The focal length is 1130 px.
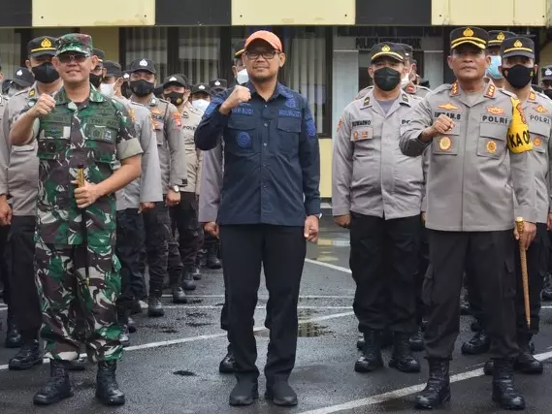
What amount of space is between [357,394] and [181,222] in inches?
203

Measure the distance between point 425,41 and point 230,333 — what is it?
15.2 meters

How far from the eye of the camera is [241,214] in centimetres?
726

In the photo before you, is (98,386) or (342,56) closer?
(98,386)

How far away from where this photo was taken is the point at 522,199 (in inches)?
290

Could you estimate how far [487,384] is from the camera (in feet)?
25.7

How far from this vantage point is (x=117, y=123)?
7.34m

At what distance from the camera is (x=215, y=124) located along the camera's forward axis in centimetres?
710

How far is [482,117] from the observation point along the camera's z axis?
7.23m

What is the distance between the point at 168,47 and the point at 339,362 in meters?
14.3

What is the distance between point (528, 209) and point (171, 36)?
50.5 ft

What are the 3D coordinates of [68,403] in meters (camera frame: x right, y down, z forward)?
(-1.32, 1.26, 7.23)

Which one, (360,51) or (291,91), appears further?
(360,51)

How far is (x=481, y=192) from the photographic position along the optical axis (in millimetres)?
7217

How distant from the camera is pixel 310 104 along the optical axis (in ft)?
71.4

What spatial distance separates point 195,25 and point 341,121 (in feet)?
41.9

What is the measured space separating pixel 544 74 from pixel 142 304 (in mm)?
4867

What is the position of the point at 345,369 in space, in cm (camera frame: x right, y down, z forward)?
(51, 118, 824)

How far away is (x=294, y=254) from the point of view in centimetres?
735

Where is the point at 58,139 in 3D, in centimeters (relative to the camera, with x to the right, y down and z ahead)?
(-137, -43, 716)

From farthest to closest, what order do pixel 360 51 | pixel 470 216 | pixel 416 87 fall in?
pixel 360 51 → pixel 416 87 → pixel 470 216

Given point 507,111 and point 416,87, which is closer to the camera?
point 507,111

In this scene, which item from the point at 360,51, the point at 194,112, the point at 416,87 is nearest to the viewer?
the point at 416,87
